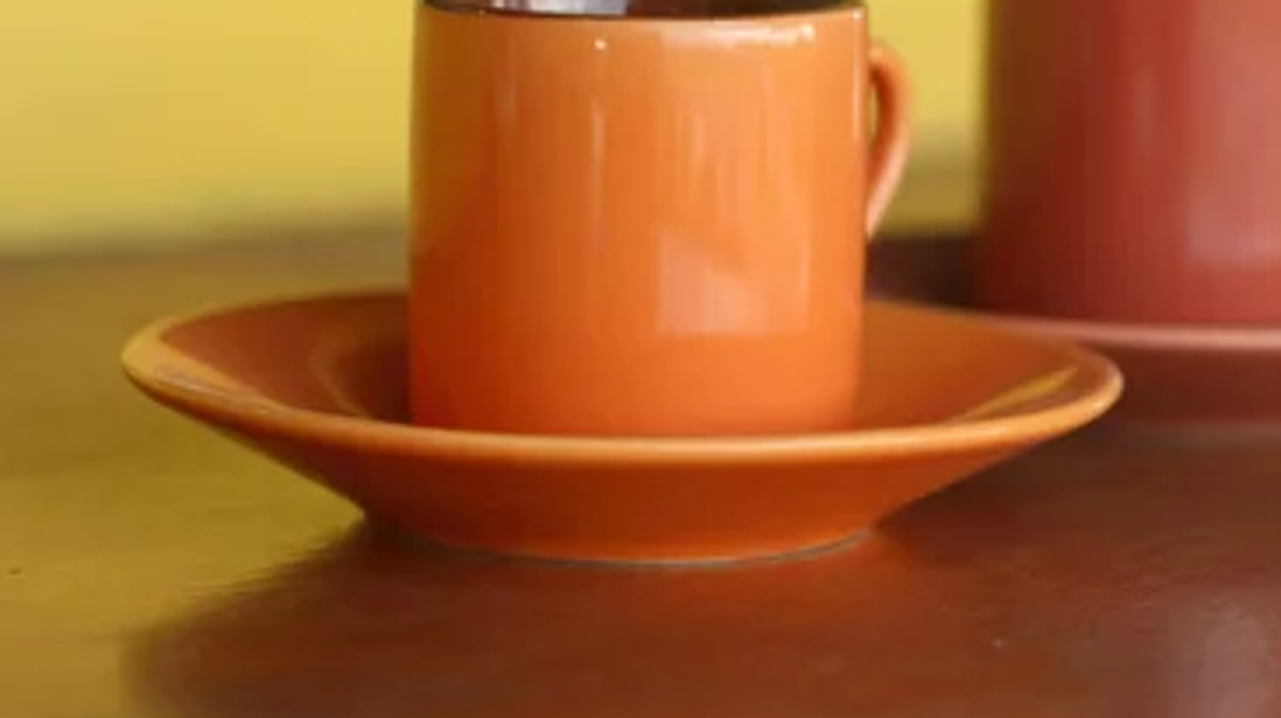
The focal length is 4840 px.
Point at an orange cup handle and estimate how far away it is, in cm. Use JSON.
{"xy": [887, 131], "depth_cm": 70.9}
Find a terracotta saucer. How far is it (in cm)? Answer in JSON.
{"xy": [600, 481], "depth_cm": 62.6}
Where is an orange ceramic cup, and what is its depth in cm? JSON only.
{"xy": [645, 208], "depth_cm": 65.3}
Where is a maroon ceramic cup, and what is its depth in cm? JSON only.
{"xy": [1177, 131], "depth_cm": 75.6}
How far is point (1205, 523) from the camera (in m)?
0.695
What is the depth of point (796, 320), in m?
0.665
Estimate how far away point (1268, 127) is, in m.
0.758
